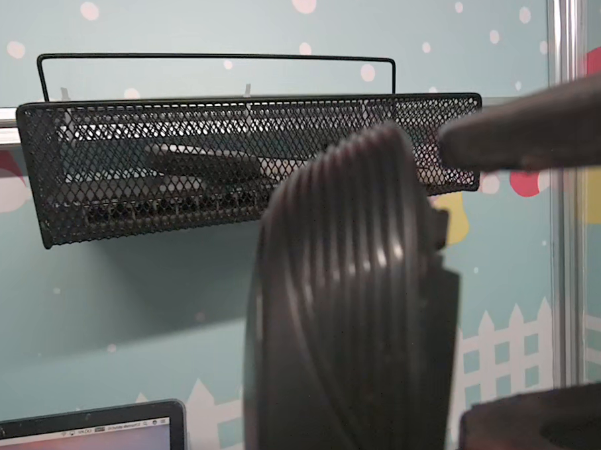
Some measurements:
Q1. Find the real distance, not the image one, between the spot at x=153, y=194 and the spot at x=70, y=367.
(1) 151 centimetres
(2) 82 centimetres
(3) 45 centimetres
(4) 24 centimetres
A1. (4)

Q2. Is it the spot at x=80, y=186 or the spot at x=32, y=94 that's closer to the camera?
(1) the spot at x=32, y=94
(2) the spot at x=80, y=186
A2. (2)

Q3. Tell me the distance from the camera to the spot at x=32, y=48.
(1) 29 centimetres
(2) 73 centimetres
(3) 45 centimetres
A3. (3)

Q4. Which of the spot at x=156, y=89 and the spot at x=153, y=194 is at the front, depth-wise?
(1) the spot at x=156, y=89
(2) the spot at x=153, y=194
A4. (2)

